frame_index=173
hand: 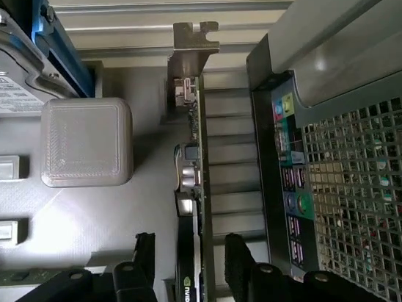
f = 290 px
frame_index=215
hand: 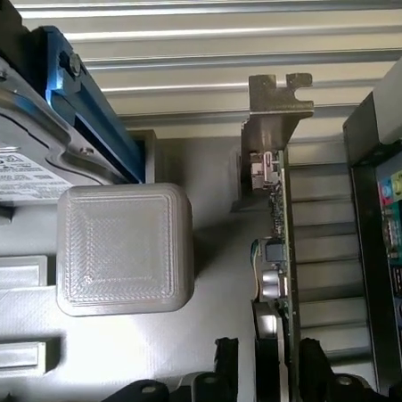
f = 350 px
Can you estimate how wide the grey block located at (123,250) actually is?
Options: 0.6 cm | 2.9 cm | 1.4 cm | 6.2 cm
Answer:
2.9 cm
